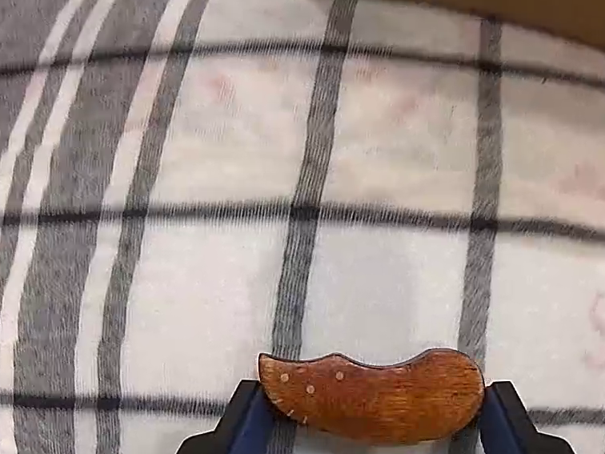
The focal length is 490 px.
> What's the physical length of the small brown wooden comb? (Unit: mm) Use a full sentence.
Taking its longest dimension, the small brown wooden comb measures about 50mm.
> Give the depth of the small brown wooden comb relative to the camera. (Unit: mm) Use a full sentence.
The distance between the lens and the small brown wooden comb is 112mm.
> What's the camera's distance to the grey plaid cloth? (Unit: mm) Use a full sentence.
The grey plaid cloth appears at a camera distance of 138mm.
